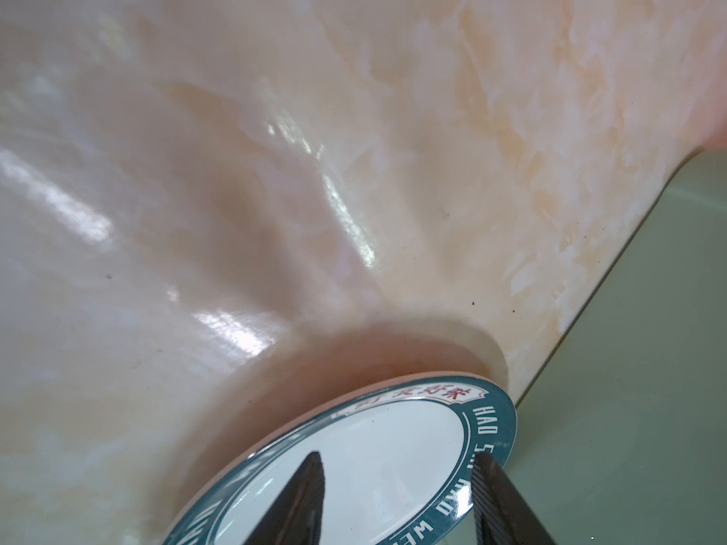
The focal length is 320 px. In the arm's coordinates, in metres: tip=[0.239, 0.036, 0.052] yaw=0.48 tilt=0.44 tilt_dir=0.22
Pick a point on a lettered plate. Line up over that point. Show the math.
Lettered plate: pixel (397, 437)
Going straight down, the gripper lands at: (362, 392)
Offset right in the picture ≈ 0.018 m
Offset up in the picture ≈ -0.049 m
Picture right, in the arm's axes = (cos(yaw), sin(yaw)) = (cos(0.48), sin(0.48)) = (0.887, 0.462)
Picture up, in the arm's axes = (-sin(yaw), cos(yaw)) = (-0.462, 0.887)
Move = offset right × picture right + offset up × picture up = 0.018 × (0.887, 0.462) + (-0.049) × (-0.462, 0.887) = (0.039, -0.035) m
New position = tip + move = (0.239, 0.036) + (0.039, -0.035) = (0.278, 0.001) m
Length of the move = √(0.039² + (-0.035)²) = 0.052 m
Lined up before the move (within 0.02 m)? 0.052 ≥ 0.02, so no
